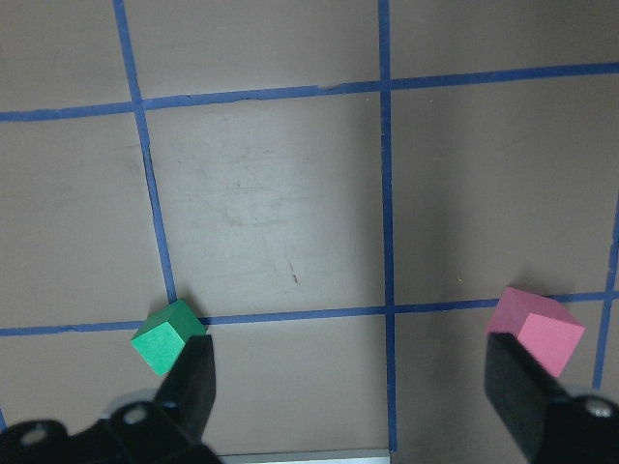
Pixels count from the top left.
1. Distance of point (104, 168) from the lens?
about 45.1 centimeters
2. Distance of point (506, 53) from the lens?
about 41.4 centimeters
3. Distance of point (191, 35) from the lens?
about 41.2 centimeters
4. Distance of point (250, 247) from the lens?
about 47.5 centimeters
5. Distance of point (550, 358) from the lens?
about 44.1 centimeters
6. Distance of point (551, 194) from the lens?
about 45.4 centimeters
